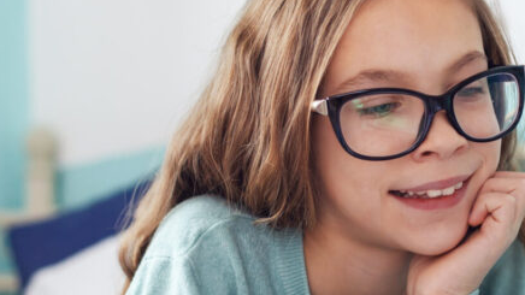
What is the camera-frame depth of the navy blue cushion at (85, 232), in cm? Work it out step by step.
Edges: (12, 263), (150, 180)
Real size parallel to the image plane ≈ 29.5 cm
Apparent size = sqrt((150 - 12)^2 + (263 - 180)^2) = 161 px
Focal length ≈ 1150 px
Distance from the camera = focal length * real size / apparent size = 1150 * 29.5 / 161 = 210.7 cm
